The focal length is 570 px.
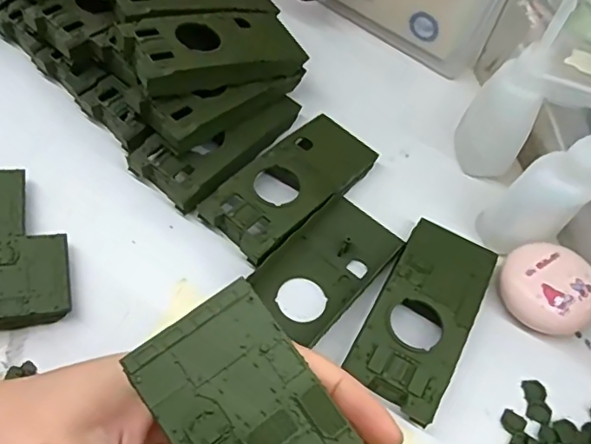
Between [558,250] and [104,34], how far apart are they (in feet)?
0.92

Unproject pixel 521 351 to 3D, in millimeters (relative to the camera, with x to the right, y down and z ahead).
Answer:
(115, 67, 303)

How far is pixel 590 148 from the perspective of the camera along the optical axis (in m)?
0.27

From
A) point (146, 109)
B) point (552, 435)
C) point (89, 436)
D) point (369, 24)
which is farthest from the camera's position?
point (369, 24)

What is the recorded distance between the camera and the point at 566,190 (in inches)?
11.42

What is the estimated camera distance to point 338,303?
0.30 metres

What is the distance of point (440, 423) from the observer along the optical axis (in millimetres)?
272

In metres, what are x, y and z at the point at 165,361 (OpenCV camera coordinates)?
(-0.039, 0.041, 0.162)

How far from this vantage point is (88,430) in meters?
0.16

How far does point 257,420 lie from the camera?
0.524ft

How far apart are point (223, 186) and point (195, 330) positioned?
0.502ft

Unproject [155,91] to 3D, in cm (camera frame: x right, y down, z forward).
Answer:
(-7.5, -6.9, 29.8)

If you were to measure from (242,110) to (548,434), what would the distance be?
0.23m

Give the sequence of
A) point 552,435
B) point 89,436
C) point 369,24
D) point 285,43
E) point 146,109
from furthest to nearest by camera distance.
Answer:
1. point 369,24
2. point 285,43
3. point 146,109
4. point 552,435
5. point 89,436

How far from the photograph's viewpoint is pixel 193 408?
15.8 cm

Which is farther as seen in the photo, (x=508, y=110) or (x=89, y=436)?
(x=508, y=110)

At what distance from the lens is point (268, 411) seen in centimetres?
16.1

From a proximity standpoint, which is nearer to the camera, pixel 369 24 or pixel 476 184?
pixel 476 184

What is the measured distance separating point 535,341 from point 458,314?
49 mm

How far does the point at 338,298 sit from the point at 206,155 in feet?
0.35

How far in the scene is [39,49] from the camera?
34.6 cm

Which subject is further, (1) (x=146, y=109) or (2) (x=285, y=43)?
(2) (x=285, y=43)

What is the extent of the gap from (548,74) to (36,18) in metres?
0.29
